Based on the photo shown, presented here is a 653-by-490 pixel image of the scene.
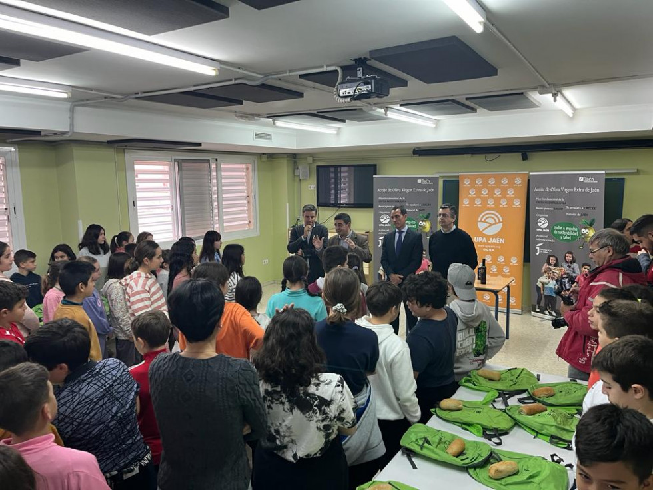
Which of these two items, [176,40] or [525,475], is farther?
[176,40]

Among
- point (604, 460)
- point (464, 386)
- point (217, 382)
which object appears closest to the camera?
point (604, 460)

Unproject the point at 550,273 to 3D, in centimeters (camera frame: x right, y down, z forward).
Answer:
(331, 42, 649)

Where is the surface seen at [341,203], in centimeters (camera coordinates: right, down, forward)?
(29, -82, 858)

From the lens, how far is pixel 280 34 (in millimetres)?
2623

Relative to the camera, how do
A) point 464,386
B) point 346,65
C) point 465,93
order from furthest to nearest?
point 465,93 → point 346,65 → point 464,386

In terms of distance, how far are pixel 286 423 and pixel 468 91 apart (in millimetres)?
3784

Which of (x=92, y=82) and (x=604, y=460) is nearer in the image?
(x=604, y=460)

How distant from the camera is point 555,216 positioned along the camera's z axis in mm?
6531

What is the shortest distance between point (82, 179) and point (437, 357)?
5178 millimetres

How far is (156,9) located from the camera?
2086mm

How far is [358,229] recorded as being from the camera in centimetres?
848

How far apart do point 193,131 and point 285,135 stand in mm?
1916

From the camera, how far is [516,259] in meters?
6.86

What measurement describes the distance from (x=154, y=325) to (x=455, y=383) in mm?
1686

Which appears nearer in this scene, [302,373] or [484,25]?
[302,373]

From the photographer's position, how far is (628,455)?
1.20m

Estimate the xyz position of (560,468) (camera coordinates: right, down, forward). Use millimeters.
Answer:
(924, 883, 1739)

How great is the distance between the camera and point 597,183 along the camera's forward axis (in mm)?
6188

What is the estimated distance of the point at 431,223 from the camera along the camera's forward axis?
7.44 meters

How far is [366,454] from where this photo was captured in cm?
203

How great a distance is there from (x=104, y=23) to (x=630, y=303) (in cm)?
294

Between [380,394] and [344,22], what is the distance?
2004 mm
